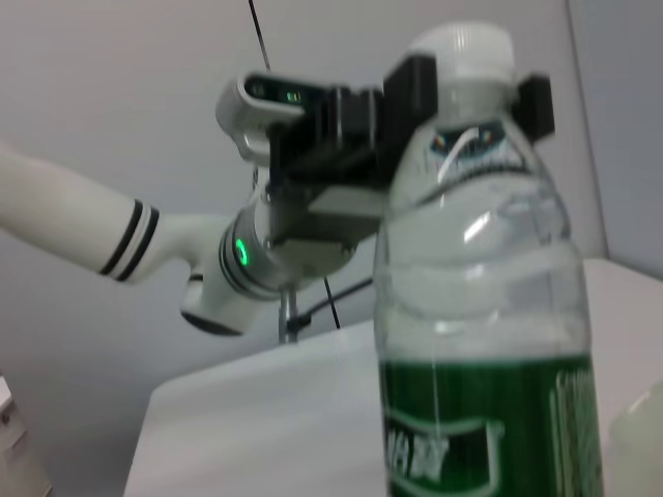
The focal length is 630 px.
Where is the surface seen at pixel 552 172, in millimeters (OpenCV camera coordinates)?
(276, -100, 814)

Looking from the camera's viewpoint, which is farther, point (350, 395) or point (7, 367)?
point (7, 367)

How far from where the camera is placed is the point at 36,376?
2.508ft

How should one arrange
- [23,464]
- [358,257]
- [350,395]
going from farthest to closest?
[23,464]
[358,257]
[350,395]

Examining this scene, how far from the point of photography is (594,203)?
826 mm

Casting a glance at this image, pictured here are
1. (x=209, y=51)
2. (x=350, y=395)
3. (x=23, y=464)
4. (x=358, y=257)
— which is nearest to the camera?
(x=350, y=395)

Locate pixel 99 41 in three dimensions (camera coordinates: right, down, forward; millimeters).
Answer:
(-262, -229, 695)

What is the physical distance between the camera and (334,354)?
739 millimetres

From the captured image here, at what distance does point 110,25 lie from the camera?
693 mm

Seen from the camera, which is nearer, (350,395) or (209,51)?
(350,395)

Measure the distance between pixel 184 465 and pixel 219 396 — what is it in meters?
0.13

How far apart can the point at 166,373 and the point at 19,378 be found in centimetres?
17.0

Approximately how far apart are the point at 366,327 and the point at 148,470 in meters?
0.31

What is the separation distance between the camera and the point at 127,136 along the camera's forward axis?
2.381ft

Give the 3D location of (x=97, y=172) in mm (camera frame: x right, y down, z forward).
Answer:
(-278, -90, 730)

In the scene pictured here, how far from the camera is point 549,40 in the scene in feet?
2.52

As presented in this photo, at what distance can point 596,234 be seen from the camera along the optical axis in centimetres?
83.7

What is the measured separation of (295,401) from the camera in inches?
25.51

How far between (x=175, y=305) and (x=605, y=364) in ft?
1.60

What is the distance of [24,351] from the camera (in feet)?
2.47

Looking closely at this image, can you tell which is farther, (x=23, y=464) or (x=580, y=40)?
(x=23, y=464)

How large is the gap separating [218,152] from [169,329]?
0.23 metres

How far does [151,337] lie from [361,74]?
0.41 m
